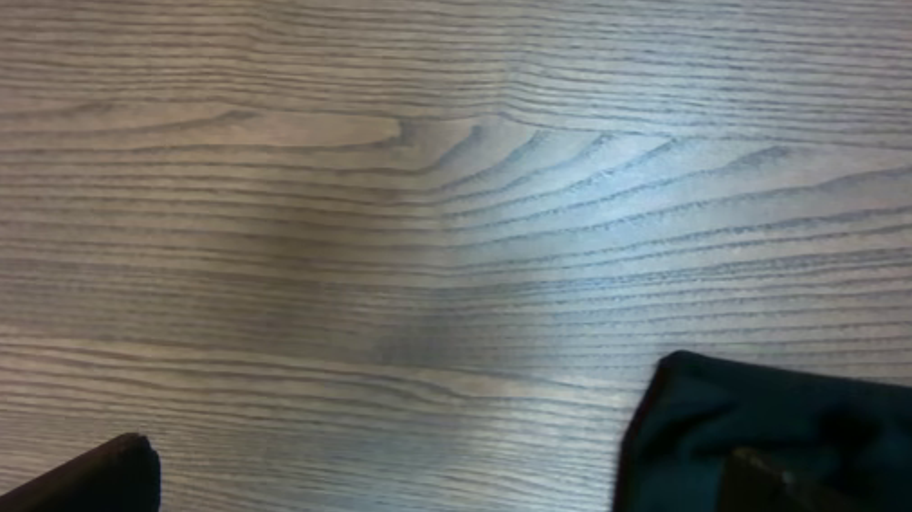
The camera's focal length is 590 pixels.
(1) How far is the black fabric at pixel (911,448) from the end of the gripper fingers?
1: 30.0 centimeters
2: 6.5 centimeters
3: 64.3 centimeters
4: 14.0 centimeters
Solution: 1
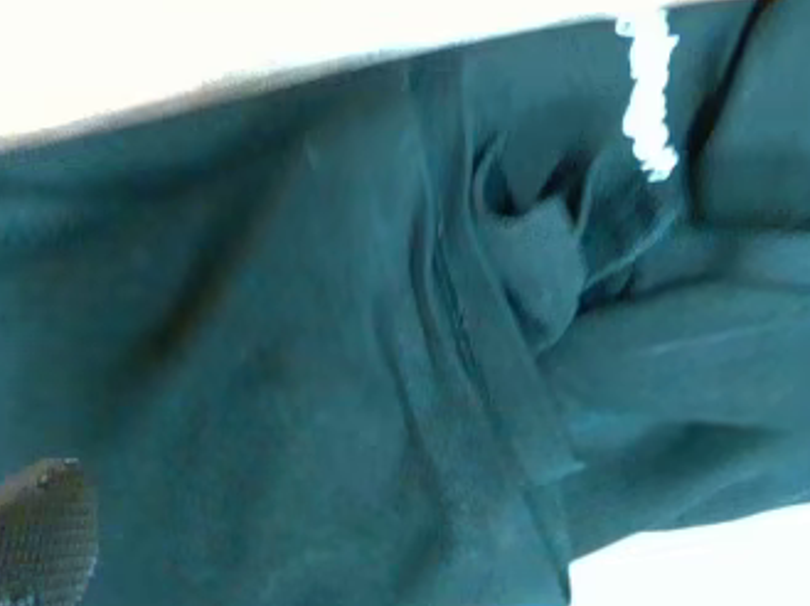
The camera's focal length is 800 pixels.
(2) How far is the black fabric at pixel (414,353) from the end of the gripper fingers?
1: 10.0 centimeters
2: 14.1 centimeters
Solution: 2
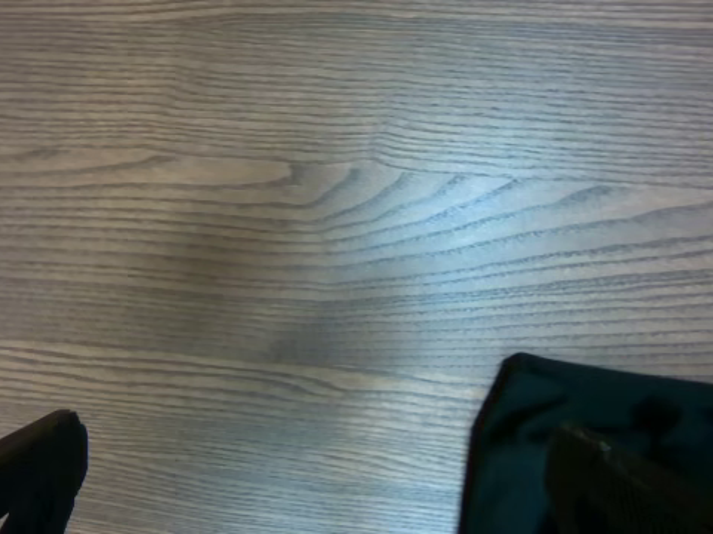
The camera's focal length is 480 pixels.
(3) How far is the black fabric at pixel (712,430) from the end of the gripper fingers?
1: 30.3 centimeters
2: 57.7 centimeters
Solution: 1
